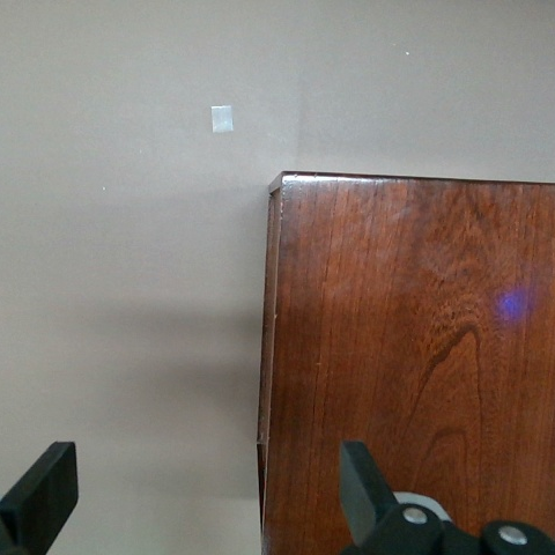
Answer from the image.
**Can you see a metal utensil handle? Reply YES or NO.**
NO

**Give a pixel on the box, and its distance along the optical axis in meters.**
column 430, row 348, 0.360 m

